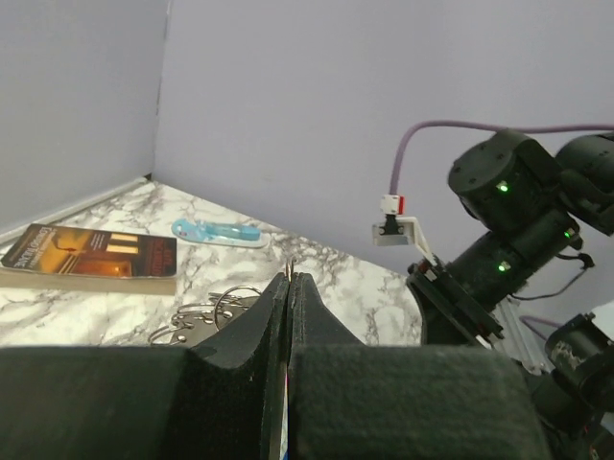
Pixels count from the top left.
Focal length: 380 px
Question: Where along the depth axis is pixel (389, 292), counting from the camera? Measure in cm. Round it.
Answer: About 67 cm

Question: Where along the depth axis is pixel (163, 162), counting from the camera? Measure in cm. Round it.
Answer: About 82 cm

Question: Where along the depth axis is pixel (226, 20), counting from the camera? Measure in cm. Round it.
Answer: About 68 cm

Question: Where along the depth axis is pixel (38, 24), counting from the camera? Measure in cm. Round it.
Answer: About 47 cm

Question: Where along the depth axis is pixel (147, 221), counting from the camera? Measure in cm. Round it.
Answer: About 64 cm

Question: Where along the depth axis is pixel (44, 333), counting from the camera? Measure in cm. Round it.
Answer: About 40 cm

